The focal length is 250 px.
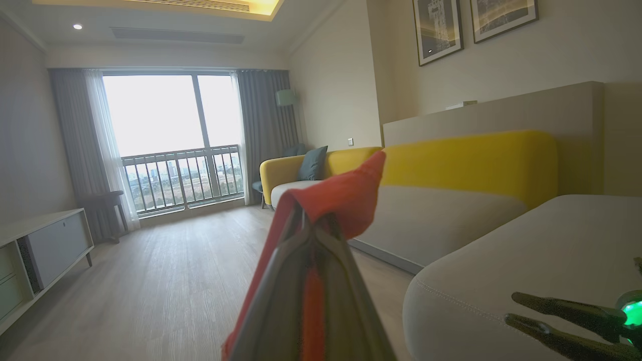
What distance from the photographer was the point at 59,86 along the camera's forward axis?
8.733ft

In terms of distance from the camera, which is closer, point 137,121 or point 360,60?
point 360,60

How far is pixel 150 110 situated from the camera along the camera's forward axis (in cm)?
330.0

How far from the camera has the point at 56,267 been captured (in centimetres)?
147.9

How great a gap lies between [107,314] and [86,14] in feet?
9.55

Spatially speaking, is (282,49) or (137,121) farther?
(282,49)

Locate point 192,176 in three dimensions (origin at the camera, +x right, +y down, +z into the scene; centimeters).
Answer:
(-184.6, 3.8, 357.8)

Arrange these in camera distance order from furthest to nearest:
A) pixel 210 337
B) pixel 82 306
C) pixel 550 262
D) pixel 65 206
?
pixel 65 206
pixel 82 306
pixel 210 337
pixel 550 262

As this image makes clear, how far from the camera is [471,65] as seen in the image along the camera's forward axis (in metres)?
1.96

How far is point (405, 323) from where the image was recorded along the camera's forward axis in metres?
0.69

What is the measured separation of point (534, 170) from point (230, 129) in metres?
3.65

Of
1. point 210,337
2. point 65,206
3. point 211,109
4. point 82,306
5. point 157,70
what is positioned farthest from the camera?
point 211,109

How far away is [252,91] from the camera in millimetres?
3702

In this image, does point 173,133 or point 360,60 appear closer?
point 360,60

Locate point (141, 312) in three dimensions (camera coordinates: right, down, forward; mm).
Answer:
(-950, 739, 1282)

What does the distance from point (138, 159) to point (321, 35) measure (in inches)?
115.39

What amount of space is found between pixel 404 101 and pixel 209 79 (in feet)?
9.24

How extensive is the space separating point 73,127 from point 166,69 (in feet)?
4.11

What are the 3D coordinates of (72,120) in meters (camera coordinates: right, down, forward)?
(-2.813, -0.621, 2.703)

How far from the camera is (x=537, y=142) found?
119.7 centimetres

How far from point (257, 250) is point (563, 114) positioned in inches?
82.89

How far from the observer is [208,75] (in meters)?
3.63

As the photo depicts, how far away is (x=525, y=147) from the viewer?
1.21 meters
